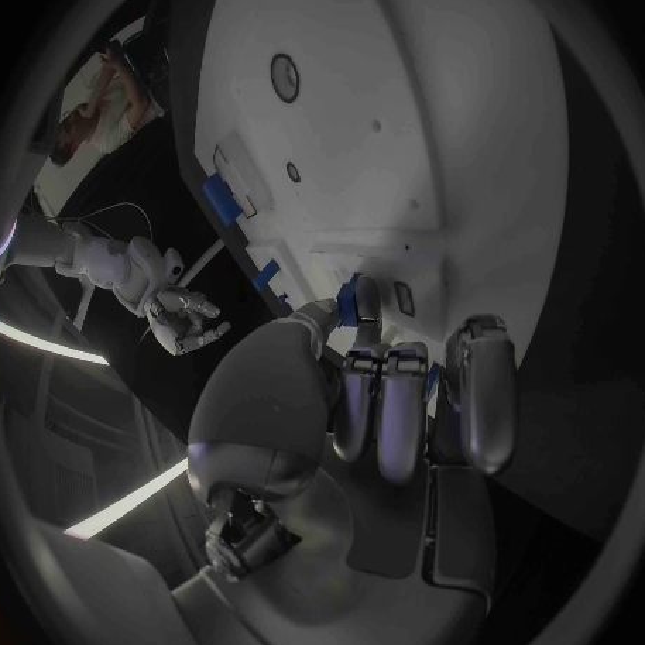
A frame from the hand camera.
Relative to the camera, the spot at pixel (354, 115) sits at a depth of 0.061 m.
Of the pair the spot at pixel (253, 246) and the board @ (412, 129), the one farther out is the spot at pixel (253, 246).
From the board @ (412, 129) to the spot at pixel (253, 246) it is 0.280 m.
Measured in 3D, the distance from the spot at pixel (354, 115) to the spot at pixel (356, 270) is 0.085 m.
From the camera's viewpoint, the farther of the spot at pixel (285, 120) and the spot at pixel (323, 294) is the spot at pixel (323, 294).
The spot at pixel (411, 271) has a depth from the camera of 0.096 m.
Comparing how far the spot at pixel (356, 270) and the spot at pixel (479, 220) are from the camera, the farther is the spot at pixel (356, 270).
